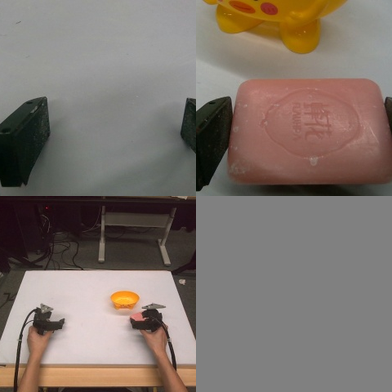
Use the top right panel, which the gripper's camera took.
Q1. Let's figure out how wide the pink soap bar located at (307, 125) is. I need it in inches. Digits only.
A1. 1.7

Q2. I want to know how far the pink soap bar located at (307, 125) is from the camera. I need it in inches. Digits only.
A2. 2.9

